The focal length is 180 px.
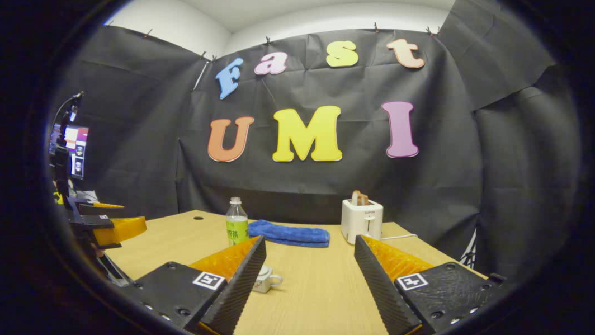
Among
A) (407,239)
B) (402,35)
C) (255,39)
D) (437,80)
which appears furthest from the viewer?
(255,39)

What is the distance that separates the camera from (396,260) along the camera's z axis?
0.09m

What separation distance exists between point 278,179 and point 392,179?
0.55m

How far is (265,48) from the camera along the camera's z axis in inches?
41.93

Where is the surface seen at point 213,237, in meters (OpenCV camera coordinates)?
(-0.342, 0.322, 0.611)

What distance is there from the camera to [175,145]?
1.07m

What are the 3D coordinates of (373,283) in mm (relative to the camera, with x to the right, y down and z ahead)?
(46, 87, 85)

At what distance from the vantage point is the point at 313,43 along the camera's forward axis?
93.0 centimetres

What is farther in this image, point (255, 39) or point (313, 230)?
point (255, 39)

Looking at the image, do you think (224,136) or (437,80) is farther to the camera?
(224,136)

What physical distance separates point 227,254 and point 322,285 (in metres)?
0.36

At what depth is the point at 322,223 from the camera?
2.715ft

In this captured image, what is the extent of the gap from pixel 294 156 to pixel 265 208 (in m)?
0.34

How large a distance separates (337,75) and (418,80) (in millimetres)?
456

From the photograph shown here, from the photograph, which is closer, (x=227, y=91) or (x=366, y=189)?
(x=366, y=189)

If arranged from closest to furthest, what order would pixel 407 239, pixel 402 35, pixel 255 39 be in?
pixel 407 239 → pixel 402 35 → pixel 255 39

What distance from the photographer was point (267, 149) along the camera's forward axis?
92.2 cm

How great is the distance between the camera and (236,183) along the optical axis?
945mm

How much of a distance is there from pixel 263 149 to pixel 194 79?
1.05m

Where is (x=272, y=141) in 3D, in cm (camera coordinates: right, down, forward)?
(-13.5, -15.5, 92.1)

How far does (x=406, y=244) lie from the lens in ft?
1.66

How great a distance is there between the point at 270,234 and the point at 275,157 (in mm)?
440

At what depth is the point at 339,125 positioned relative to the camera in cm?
82.5
